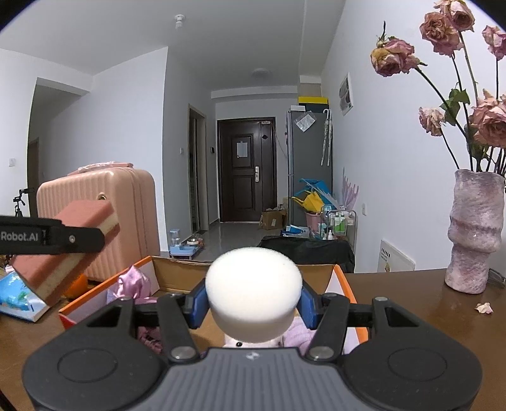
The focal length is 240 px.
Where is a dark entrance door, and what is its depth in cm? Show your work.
Position in the image: (246, 177)
Edge pixels: (219, 170), (276, 169)
Size in the image = sqrt((276 - 219)^2 + (170 - 169)^2) = 57 px
Real size: about 114.4 cm
Depth = focal length * real size / size in the image = 240 * 114.4 / 57 = 481.7 cm
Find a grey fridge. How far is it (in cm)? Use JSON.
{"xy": [308, 168], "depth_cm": 280.8}
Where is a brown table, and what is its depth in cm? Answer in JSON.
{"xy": [411, 291], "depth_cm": 37.1}
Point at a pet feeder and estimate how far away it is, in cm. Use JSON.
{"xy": [186, 248], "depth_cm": 282.2}
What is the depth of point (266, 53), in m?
2.64
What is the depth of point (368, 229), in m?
1.56
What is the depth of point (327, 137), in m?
2.68
